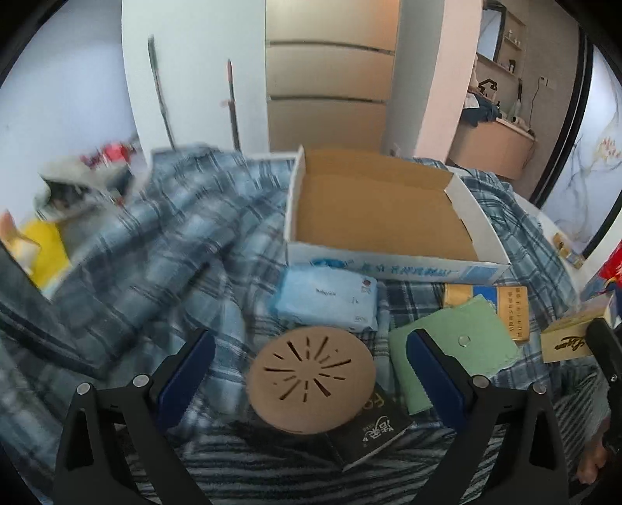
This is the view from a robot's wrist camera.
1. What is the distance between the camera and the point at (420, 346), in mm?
It's roughly 94 mm from the lens.
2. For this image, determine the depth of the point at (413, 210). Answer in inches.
Close to 11.5 in.
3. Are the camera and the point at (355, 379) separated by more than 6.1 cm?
yes
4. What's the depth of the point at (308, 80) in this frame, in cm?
Roughly 74.7 cm from the viewpoint.
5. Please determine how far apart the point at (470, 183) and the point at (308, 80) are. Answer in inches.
It comes to 30.4 in.
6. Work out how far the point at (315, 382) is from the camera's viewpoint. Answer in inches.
It's roughly 5.0 in from the lens.
